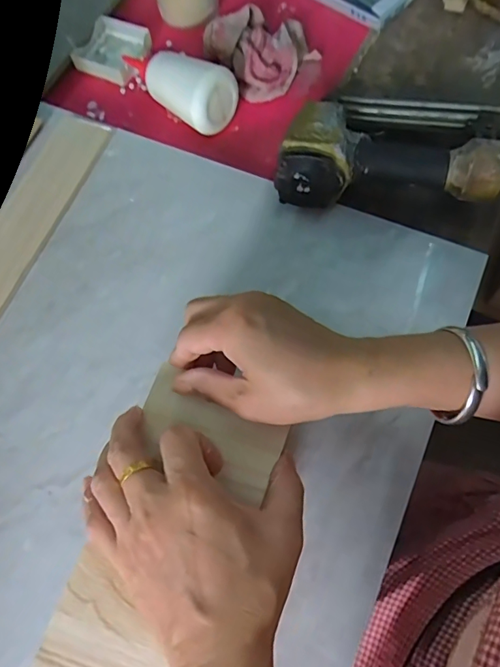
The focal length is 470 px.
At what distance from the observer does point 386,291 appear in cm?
42.1

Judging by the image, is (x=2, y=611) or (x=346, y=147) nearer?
(x=2, y=611)

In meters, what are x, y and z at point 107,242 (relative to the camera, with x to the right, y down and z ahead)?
(-0.137, -0.088, 0.448)

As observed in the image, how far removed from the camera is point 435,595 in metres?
0.33

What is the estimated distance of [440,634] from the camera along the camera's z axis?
31.1 cm

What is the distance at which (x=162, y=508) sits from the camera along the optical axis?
0.832ft

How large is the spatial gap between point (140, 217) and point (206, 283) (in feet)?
0.32

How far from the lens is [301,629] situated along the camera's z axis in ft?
1.06

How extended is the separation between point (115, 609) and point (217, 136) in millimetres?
456

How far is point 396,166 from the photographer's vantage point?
417 millimetres

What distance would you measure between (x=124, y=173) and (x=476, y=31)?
0.44 metres

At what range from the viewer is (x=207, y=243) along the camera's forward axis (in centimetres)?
43.7

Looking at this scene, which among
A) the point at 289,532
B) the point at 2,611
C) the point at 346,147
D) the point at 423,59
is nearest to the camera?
the point at 289,532

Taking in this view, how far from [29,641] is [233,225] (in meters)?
0.37

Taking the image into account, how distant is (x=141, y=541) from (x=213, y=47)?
0.52m

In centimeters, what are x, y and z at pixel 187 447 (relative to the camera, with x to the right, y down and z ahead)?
(-3.7, 6.6, 27.2)

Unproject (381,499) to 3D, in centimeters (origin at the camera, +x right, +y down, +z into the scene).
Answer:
(10.0, 12.7, 35.5)

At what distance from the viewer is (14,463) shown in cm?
37.6

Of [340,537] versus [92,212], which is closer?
[340,537]

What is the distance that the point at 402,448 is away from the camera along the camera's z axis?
1.189ft

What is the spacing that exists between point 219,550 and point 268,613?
0.04m

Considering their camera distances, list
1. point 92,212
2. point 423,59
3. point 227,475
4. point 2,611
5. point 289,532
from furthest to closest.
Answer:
point 423,59 → point 92,212 → point 2,611 → point 227,475 → point 289,532
